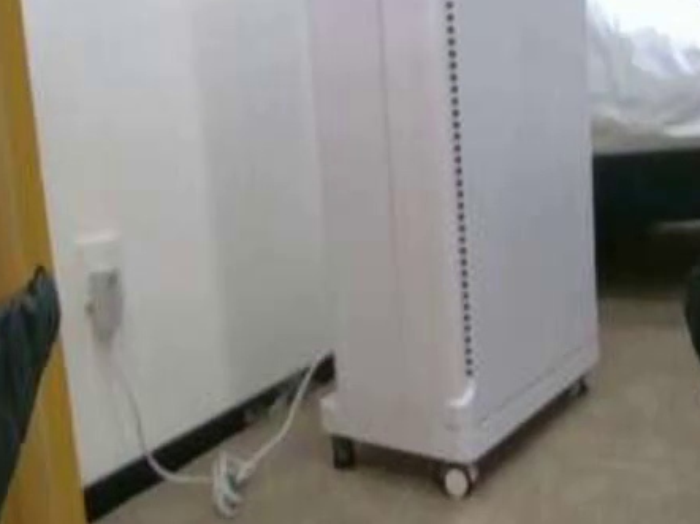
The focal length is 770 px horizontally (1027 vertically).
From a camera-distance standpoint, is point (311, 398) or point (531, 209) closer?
point (531, 209)

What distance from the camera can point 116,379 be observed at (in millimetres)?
1428

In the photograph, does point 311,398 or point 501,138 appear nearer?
point 501,138

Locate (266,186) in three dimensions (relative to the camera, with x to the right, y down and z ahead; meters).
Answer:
(-0.187, -0.128, 1.740)

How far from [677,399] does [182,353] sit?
3.264 ft

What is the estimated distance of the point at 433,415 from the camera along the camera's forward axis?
4.249 ft

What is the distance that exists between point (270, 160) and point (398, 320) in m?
0.561

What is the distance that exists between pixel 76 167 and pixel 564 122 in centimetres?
90.0

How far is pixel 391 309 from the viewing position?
52.06 inches

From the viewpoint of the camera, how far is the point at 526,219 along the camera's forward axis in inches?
54.63

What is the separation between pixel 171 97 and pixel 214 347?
0.398 metres

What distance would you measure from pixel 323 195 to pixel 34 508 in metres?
0.853

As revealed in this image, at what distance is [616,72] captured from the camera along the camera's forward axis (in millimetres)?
2152

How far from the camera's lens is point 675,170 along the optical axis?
6.940ft

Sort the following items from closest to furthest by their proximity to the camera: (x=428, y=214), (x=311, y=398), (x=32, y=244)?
(x=32, y=244), (x=428, y=214), (x=311, y=398)

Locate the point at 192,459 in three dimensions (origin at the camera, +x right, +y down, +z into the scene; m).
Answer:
(-0.326, 0.307, 1.577)

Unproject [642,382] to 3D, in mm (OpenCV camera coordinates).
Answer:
(625, 194, 1674)

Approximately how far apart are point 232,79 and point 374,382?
0.607 metres

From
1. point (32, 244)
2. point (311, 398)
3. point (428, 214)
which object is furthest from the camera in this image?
point (311, 398)

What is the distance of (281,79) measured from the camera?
1.769 m

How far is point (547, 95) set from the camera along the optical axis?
143.0 cm

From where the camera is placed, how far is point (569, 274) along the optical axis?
1.527 metres
